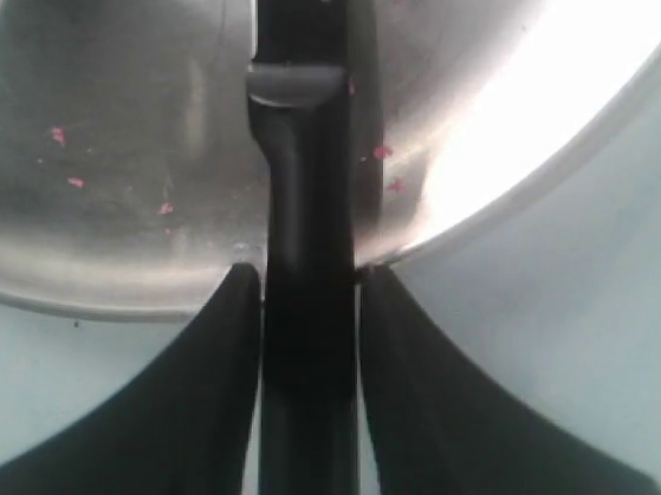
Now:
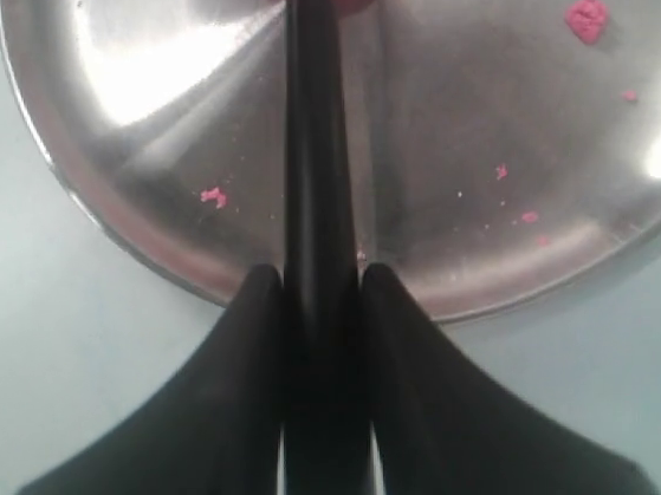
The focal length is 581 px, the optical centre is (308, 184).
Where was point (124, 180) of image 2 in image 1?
out of view
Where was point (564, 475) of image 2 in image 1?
on the gripper
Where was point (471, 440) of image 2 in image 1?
on the gripper
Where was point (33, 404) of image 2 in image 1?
out of view
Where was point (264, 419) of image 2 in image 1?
on the gripper
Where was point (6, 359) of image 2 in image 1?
out of view
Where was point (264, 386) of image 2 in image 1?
on the gripper
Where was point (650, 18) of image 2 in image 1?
out of view
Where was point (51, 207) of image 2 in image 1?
out of view
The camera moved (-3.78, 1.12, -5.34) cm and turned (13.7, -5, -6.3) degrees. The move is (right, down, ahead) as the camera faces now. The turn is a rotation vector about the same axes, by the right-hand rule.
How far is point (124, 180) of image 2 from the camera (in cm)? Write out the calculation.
Same point in image 1: out of view, so can't triangulate
Estimated depth ≈ 20.5 cm
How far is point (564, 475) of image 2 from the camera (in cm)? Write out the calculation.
Same point in image 1: it moves with the camera, so can't triangulate
Estimated depth ≈ 5.5 cm
